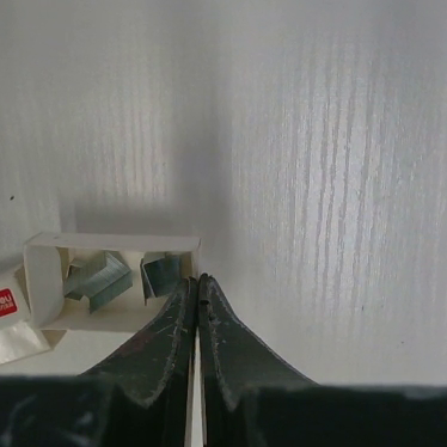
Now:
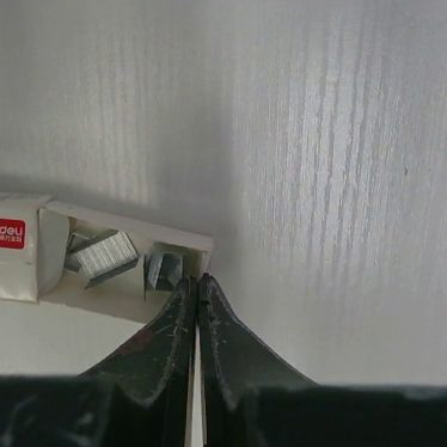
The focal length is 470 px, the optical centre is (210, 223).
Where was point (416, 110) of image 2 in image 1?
[368, 262]
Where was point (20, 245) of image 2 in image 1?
moved
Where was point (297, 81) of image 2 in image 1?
[269, 242]
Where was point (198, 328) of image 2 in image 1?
on the gripper
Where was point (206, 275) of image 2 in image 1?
on the gripper
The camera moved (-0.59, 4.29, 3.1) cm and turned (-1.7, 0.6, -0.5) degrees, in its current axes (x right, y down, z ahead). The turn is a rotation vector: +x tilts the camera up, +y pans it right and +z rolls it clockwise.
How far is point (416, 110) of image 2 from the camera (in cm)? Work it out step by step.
In image 1: (368, 262)
Lens distortion: small
Corrected for the turn = (368, 262) rotated by (1.7, -0.6, 0.5) degrees = (362, 249)
Shift in y = 249 - 110 = 139 px
Pixels from centre = 249 - 223 = 26 px
Depth = (focal length * move down - pixels from centre * move ahead) / shift = (470 * 4.29 - 26 * 3.1) / 139 = (2016.3 - 80.6) / 139 = 1935.7 / 139 = 13.9 cm
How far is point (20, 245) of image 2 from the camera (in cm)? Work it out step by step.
In image 1: it moved, so can't triangulate
Depth by eye ~ 13.6 cm
